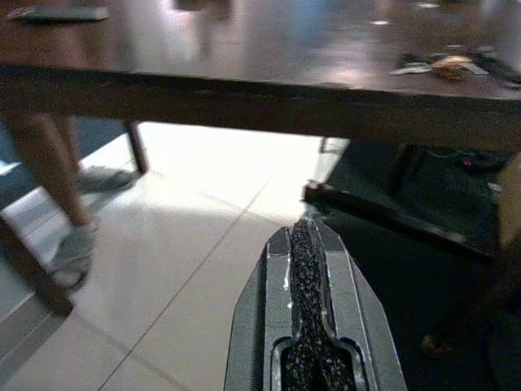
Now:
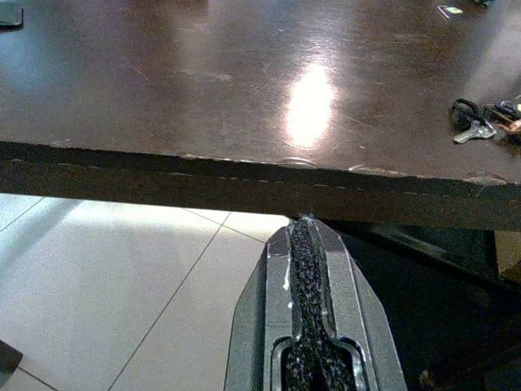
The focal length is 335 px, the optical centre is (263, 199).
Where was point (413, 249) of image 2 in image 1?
[418, 229]
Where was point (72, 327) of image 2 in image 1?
[114, 288]
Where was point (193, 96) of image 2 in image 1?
[217, 52]
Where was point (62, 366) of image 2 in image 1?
[105, 318]
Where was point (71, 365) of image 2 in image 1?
[113, 317]
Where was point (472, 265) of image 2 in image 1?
[474, 243]
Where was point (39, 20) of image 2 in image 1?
[115, 16]
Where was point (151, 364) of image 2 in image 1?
[179, 320]
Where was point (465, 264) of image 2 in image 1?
[466, 242]
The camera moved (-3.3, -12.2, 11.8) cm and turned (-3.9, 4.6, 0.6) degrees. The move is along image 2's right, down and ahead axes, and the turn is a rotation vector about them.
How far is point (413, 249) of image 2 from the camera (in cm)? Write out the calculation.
Same point in image 1: (418, 229)
Lens distortion: small
Without the rotation = (418, 229) rotated by (3.9, -4.6, -0.6) degrees = (386, 204)
Disparity in y = 204 − 249 = -45 px
Pixels from centre = 204 − 199 = 5 px
Depth = (focal length × move down − pixels from centre × move ahead) / disparity = (335 × (-12.2) − 5 × 11.8) / (-45) = (-4087 − 59) / (-45) = -4146 / (-45) = 92.1 cm
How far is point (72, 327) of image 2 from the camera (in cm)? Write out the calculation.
Same point in image 1: (114, 288)
Lens distortion: small
Without the rotation = (114, 288) rotated by (3.9, -4.6, -0.6) degrees = (84, 269)
Disparity in y = 269 − 327 = -58 px
Pixels from centre = 269 − 199 = 70 px
Depth = (focal length × move down − pixels from centre × move ahead) / disparity = (335 × (-12.2) − 70 × 11.8) / (-58) = (-4087 − 826) / (-58) = -4913 / (-58) = 84.7 cm
